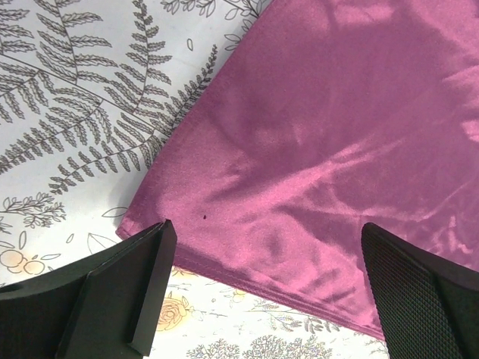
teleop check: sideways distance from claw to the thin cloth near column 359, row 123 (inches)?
Right: 2.3 in.
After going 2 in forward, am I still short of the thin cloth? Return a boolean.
True
